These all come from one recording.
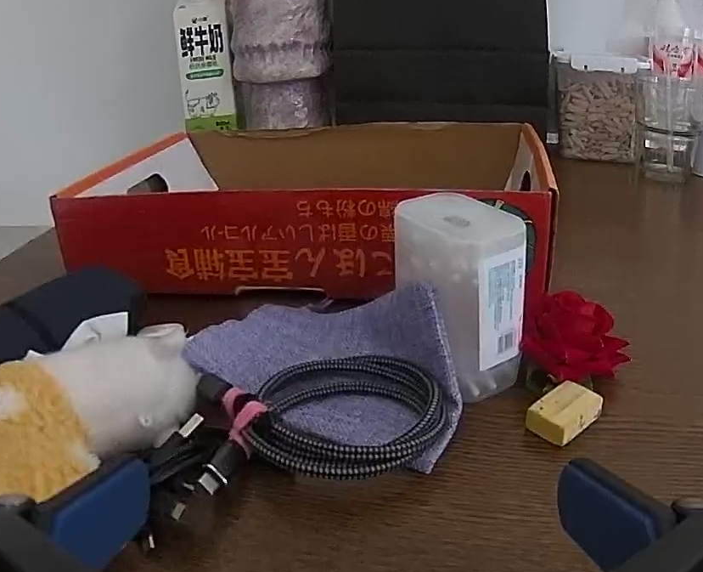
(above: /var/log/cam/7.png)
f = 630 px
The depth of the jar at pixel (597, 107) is 67.4 centimetres.
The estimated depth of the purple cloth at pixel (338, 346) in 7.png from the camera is 34.4 centimetres.
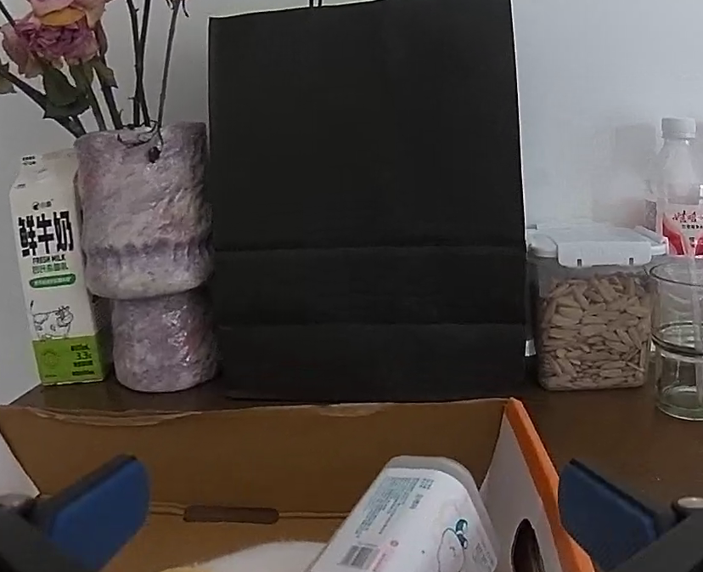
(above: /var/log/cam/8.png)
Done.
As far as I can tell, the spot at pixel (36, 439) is 36.1 centimetres from the camera.
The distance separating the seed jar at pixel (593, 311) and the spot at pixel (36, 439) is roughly 42.4 centimetres.
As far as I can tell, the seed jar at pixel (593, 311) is 48.6 centimetres from the camera.
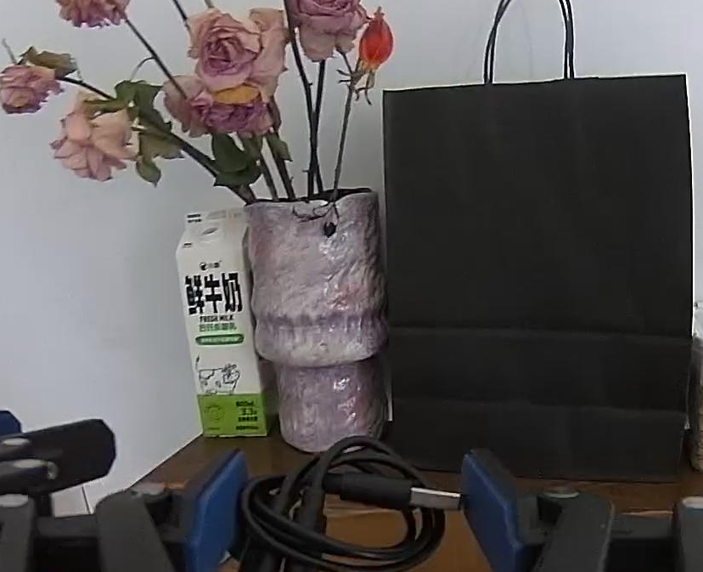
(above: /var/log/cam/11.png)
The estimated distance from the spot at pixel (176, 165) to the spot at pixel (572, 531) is 71.3 centimetres.
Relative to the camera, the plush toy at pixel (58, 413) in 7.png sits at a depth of 22.2 centimetres.
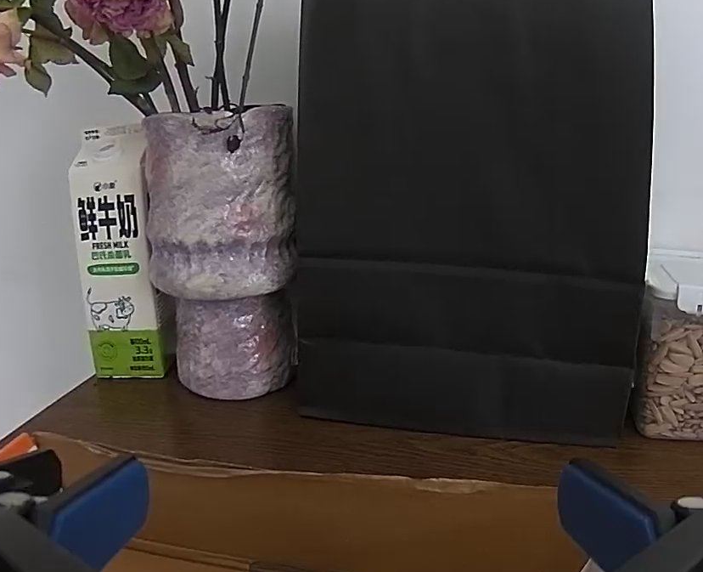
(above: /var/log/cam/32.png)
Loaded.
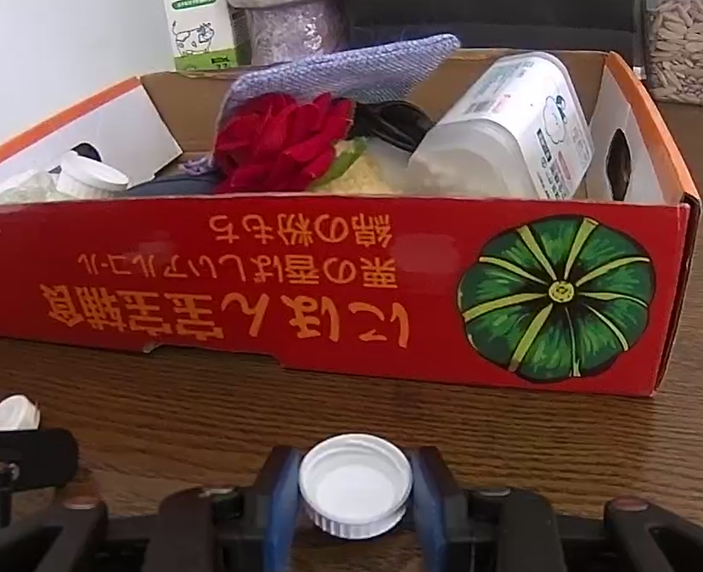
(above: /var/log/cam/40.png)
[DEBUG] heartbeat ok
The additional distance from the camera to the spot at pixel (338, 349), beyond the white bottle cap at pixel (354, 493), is 8.2 centimetres.
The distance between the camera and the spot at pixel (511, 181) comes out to 23.0 centimetres.
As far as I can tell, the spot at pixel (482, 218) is 17.4 centimetres from the camera.
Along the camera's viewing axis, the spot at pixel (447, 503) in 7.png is 23.7 centimetres out.
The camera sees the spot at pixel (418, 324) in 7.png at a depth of 29.3 centimetres.
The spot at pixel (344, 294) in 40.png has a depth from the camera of 20.3 centimetres.
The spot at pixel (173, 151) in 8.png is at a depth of 52.5 centimetres.
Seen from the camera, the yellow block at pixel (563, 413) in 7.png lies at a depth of 26.4 centimetres.
